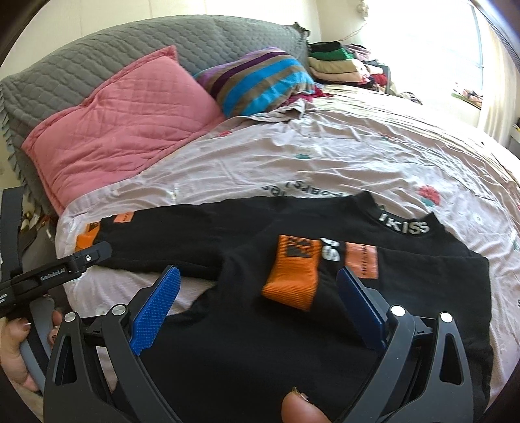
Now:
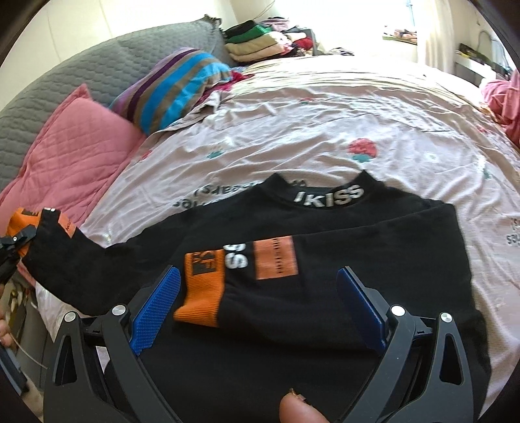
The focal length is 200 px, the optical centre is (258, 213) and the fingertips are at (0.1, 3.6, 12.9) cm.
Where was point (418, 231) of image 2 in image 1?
[462, 271]
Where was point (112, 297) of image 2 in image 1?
[174, 253]
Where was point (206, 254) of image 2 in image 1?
[302, 241]
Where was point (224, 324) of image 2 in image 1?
[314, 308]
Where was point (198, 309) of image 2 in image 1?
[292, 289]
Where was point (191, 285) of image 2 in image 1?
[281, 265]
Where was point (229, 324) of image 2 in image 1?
[319, 310]
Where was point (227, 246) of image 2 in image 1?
[324, 239]
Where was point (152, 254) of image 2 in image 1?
[235, 225]
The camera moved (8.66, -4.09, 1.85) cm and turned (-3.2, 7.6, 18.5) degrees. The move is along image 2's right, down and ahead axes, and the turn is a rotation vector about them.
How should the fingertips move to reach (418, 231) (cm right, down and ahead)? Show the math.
In image 1: (462, 271)
Lens distortion: too large to triangulate
Estimated depth ≈ 17.6 cm
Right of the camera ≈ 18.5 cm
Down from the camera ≈ 2.1 cm
From the fingertips = (right, down, depth) - fingertips = (18.5, 2.1, 17.6) - (0.1, 3.6, 12.9) = (18.4, -1.5, 4.7) cm
Would the fingertips close on that exact spot? no
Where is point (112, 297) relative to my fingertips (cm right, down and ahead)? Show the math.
In image 1: (174, 253)
Lens distortion: too large to triangulate
Estimated depth ≈ 20.8 cm
Right of the camera ≈ -20.7 cm
Down from the camera ≈ 11.9 cm
From the fingertips = (right, down, depth) - fingertips = (-20.7, 11.9, 20.8) - (0.1, 3.6, 12.9) = (-20.8, 8.3, 7.9) cm
Would the fingertips close on that exact spot? no
